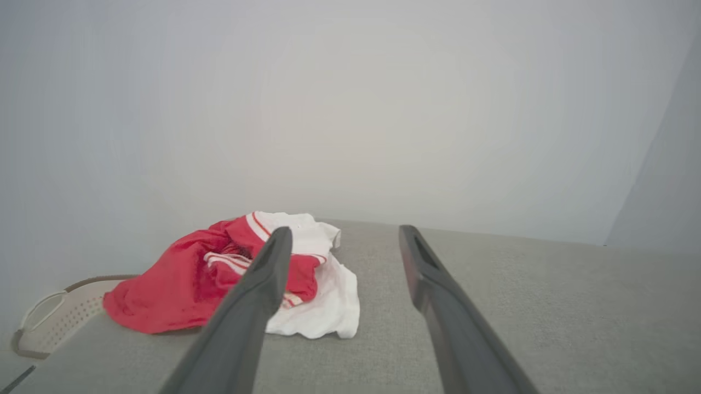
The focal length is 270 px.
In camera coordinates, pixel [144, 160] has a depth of 67.5 centimeters.
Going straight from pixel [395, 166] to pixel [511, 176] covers 28.5 centimeters.
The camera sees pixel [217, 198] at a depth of 71.0 centimeters.
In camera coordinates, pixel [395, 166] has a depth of 65.6 centimeters.
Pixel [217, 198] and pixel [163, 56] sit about 34.8 centimeters from each other.
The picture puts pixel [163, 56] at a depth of 57.5 centimeters.
